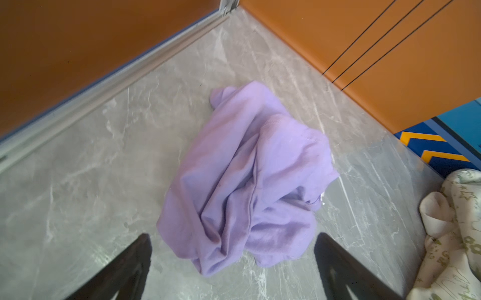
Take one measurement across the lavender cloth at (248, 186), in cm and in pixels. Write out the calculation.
Physical size ≈ 19.6 cm
Opposite edges: (184, 157), (314, 216)
Size in pixels = sqrt((314 - 184)^2 + (216 - 157)^2) = 143 px
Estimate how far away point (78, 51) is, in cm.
25.6
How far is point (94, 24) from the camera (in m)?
0.252
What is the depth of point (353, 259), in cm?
7.3
